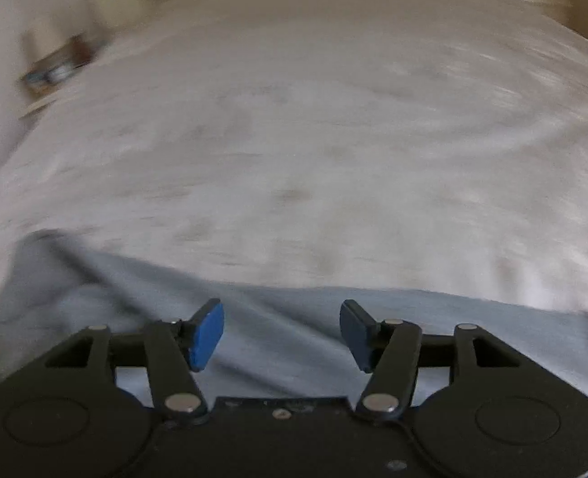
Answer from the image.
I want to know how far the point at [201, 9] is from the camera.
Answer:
1001mm
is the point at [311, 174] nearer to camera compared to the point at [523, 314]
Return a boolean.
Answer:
false
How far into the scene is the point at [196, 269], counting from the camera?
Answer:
338mm
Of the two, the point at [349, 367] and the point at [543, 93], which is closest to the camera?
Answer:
the point at [349, 367]
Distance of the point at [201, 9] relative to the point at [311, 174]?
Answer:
1044mm
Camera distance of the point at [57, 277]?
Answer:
352mm
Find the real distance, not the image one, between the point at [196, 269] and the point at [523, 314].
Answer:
313mm
